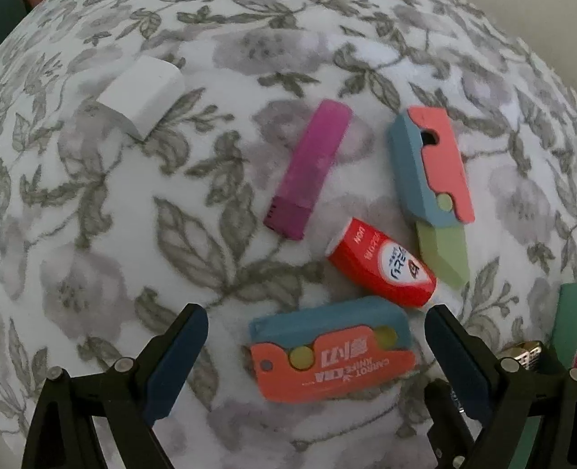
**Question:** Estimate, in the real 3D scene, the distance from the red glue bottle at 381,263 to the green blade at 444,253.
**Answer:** Approximately 1.6 in

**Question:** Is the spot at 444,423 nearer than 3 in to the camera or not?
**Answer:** Nope

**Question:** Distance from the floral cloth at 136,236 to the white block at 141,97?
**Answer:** Approximately 2.9 in

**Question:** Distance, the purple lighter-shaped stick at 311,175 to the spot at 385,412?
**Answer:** Approximately 5.1 in

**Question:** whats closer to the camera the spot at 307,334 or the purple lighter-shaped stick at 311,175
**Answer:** The spot at 307,334

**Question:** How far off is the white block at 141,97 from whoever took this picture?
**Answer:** Approximately 4.7 in

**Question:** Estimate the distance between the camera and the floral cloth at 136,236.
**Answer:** Approximately 5.1 in

